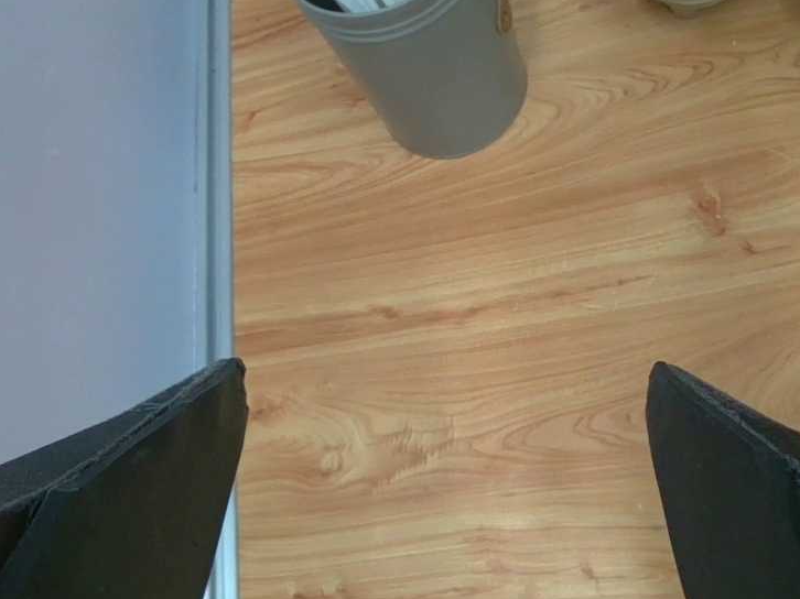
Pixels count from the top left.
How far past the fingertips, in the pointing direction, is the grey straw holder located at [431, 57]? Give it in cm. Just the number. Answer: 25.9
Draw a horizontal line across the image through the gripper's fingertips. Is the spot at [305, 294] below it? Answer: no
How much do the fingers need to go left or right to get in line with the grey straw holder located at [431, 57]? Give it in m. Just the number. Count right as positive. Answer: -0.011
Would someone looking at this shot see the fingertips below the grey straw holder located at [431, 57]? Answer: yes
